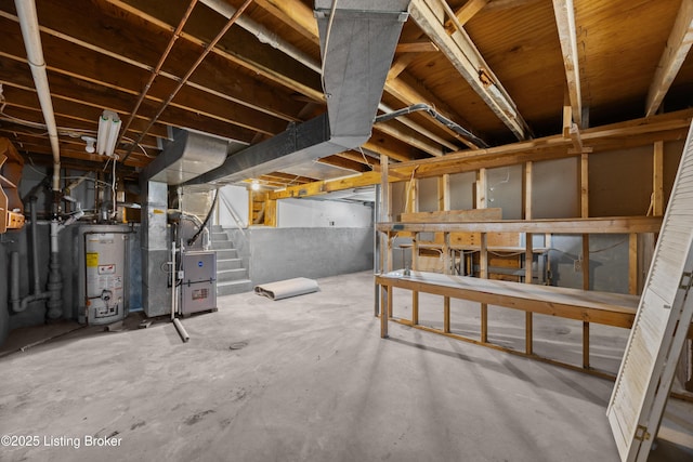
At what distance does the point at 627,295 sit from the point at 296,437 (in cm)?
258

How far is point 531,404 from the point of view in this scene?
175 centimetres

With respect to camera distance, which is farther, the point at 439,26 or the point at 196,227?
the point at 196,227

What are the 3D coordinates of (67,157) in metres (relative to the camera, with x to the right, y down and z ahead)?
(-3.63, -0.96, 3.52)

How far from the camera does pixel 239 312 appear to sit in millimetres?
3816

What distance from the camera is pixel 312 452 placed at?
1.39 m

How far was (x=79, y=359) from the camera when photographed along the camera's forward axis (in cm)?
241

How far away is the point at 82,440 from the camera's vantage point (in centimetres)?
149

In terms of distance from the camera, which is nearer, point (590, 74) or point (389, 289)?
point (590, 74)

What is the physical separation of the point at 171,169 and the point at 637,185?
203 inches

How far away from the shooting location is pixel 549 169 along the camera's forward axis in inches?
137

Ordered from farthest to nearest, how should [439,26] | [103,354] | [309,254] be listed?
[309,254] → [103,354] → [439,26]

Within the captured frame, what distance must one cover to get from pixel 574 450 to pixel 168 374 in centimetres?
270

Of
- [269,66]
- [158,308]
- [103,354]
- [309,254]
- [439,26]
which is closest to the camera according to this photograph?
[439,26]

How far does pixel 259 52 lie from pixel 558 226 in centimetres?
241

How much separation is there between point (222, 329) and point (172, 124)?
222 centimetres

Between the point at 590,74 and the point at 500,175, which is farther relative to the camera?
the point at 500,175

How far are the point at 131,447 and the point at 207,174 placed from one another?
300 cm

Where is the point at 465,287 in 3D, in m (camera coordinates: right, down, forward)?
(1.02, 0.48, 2.33)

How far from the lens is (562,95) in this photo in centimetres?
241

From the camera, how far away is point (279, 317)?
11.7ft

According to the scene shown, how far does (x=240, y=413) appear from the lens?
1684mm

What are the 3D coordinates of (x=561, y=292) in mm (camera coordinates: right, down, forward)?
(1726, 496, 2174)
